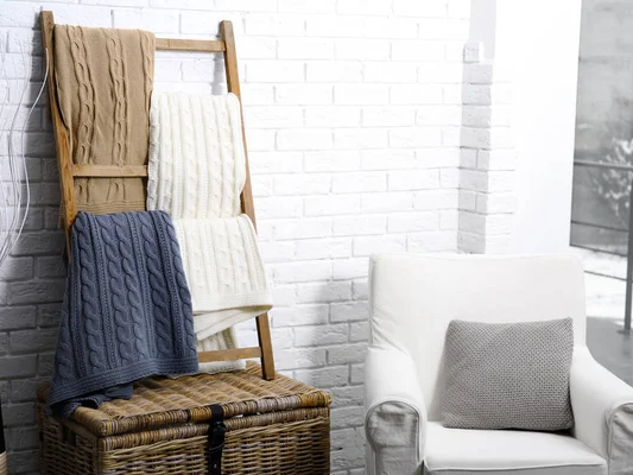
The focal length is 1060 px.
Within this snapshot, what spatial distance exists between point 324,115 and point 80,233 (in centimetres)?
98

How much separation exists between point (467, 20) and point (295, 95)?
0.72 meters

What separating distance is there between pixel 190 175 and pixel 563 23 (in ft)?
4.70

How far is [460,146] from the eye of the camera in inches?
148

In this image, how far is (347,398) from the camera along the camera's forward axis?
367 cm

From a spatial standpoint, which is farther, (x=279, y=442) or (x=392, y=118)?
(x=392, y=118)

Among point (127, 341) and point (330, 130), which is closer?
point (127, 341)

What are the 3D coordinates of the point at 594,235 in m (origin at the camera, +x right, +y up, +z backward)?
(0.97, 0.01, -3.71)

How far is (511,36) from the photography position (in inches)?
142

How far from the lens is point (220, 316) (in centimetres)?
314

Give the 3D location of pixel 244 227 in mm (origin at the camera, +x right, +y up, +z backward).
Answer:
(-218, 30, -3181)

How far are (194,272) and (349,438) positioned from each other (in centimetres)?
95

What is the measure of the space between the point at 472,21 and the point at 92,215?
155 cm

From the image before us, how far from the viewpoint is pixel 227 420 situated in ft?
9.38

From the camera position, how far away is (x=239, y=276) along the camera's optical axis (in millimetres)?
3149

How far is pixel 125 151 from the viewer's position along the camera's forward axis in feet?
10.1

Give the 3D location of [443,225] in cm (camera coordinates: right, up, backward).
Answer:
(45, 4, -377)

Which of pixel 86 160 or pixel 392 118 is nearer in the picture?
pixel 86 160

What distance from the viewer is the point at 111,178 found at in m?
3.06

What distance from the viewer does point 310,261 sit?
3543 mm

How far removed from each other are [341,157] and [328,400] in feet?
2.96
